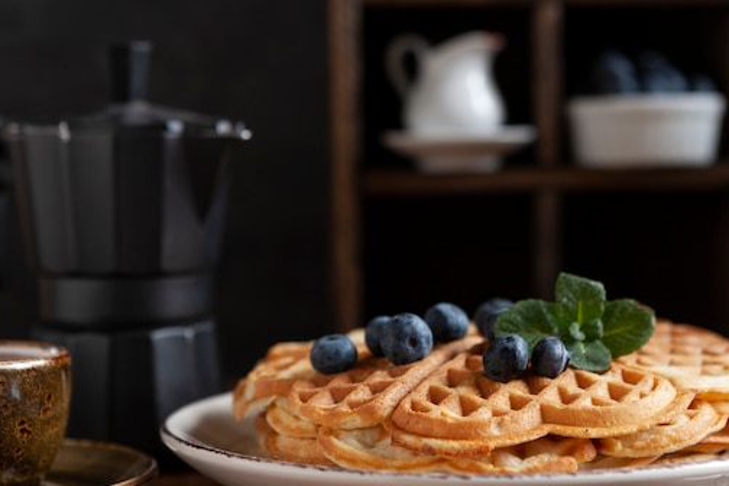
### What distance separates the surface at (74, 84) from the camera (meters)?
1.128 m.

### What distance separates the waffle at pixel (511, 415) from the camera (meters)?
0.584 m.

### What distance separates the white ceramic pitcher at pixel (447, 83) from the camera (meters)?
1.017 m.

